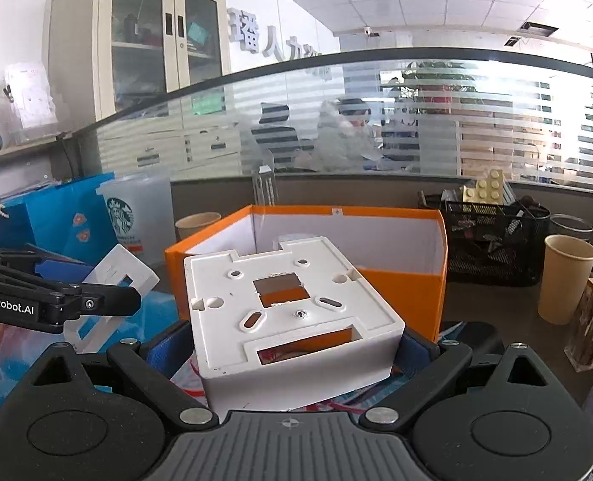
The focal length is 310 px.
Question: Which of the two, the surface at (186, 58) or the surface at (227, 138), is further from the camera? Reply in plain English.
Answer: That's the surface at (186, 58).

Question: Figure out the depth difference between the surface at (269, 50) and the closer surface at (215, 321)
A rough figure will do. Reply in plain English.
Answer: It's 245 centimetres deeper.

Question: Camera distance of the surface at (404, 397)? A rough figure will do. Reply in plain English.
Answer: The depth is 6 centimetres.

